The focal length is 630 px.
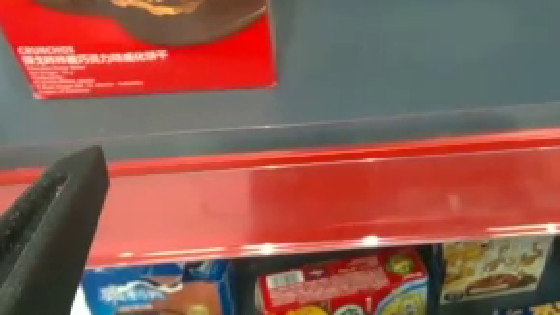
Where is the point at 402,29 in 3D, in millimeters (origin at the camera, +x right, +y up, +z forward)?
(51, 52, 263)

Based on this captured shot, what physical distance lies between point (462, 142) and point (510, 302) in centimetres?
47.8

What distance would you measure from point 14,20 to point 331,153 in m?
0.12

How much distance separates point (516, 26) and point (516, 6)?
0.047 feet

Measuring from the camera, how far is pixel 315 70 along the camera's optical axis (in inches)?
9.77

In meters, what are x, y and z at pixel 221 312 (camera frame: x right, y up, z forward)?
(-0.054, -0.147, 0.585)

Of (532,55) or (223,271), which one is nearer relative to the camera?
(532,55)

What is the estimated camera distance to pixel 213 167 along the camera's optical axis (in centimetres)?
22.5

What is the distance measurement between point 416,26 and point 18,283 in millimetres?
211

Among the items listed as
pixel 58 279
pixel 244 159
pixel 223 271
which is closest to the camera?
pixel 58 279

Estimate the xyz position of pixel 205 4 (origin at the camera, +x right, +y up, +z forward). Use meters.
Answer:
(-0.025, 0.051, 0.219)

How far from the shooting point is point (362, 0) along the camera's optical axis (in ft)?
0.91

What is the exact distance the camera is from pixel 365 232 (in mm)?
235

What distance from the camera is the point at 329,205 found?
23.1 cm

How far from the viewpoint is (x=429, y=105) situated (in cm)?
23.0

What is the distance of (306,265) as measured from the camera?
0.58 m

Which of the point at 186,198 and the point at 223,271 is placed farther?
the point at 223,271

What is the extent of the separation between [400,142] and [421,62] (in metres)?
0.04

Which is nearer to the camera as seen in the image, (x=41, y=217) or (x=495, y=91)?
(x=41, y=217)

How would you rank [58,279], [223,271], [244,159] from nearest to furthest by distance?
[58,279], [244,159], [223,271]

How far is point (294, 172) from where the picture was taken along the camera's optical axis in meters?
0.23

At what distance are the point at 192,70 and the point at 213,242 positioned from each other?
0.07 metres

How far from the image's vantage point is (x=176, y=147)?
0.755 feet
